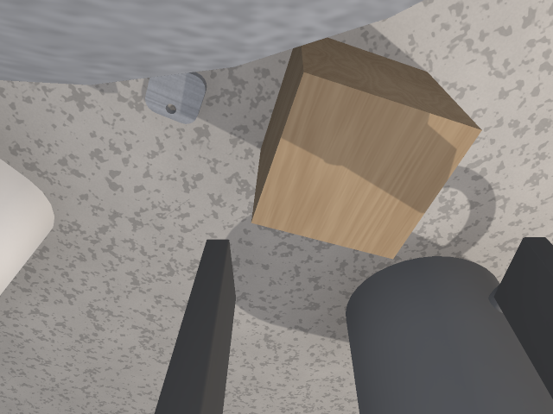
gripper approach offset of the key @ (176, 95): 0.072 m
the mug @ (438, 343) left/right of gripper: Right
the mug @ (438, 343) approach-axis distance ahead of gripper: 0.025 m
sideways move to the key @ (176, 95): Left: 0.061 m
Euclidean distance to the cube @ (357, 148) from fingertips: 0.033 m
tool tip to the spot at pixel (390, 78): 0.058 m
the spot at pixel (11, 348) vs the spot at pixel (352, 297) nearest fingers: The spot at pixel (352, 297)
